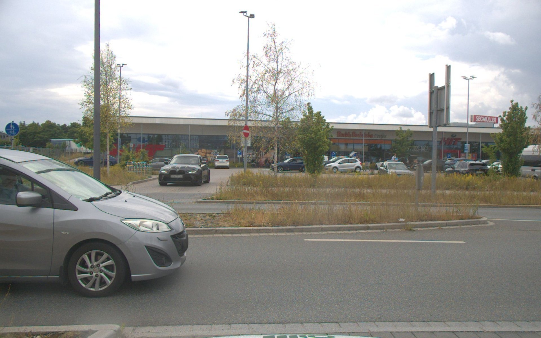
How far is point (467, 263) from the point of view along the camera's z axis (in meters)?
6.85

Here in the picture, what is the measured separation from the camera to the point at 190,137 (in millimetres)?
67651

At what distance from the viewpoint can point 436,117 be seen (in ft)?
56.7

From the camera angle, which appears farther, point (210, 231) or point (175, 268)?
point (210, 231)

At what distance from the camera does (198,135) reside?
67901 millimetres

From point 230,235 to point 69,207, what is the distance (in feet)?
13.0

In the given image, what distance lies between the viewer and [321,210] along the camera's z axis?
32.5 ft

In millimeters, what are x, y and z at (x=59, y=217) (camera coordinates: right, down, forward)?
(-2364, 541, 4997)

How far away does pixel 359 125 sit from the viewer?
2654 inches

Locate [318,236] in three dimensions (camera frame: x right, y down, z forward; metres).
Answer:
(0.84, 1.28, 8.76)

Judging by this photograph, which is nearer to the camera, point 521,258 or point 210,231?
point 521,258

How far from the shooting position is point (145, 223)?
5589 mm

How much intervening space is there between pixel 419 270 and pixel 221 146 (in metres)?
63.1

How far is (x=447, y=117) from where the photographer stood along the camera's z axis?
16.5 meters

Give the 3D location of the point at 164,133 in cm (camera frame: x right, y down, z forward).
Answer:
(-1620, -465, 6706)

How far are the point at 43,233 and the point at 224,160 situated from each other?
52150 mm

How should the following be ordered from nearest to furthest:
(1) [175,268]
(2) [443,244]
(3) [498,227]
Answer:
(1) [175,268] < (2) [443,244] < (3) [498,227]

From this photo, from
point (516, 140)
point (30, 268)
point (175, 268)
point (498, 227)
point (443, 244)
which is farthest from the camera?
point (516, 140)

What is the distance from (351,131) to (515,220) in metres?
61.2

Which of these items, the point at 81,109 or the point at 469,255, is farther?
the point at 81,109

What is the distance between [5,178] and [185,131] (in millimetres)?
63512

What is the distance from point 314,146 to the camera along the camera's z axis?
2929 cm

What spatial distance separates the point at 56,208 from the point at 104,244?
0.66 metres
